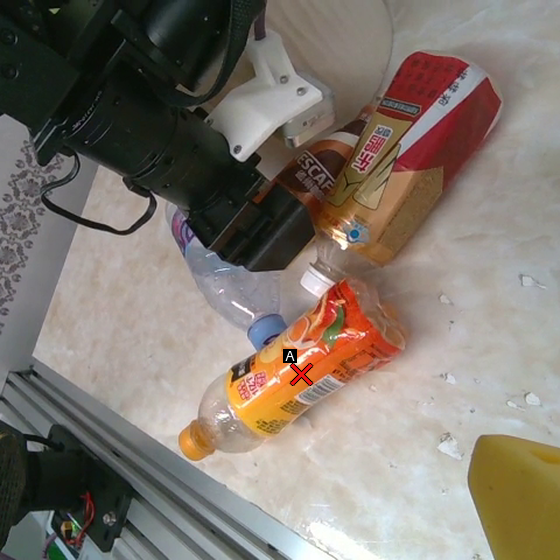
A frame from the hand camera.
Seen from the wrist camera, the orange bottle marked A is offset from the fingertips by 4.0 centimetres right.
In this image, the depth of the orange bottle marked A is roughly 31.1 centimetres.
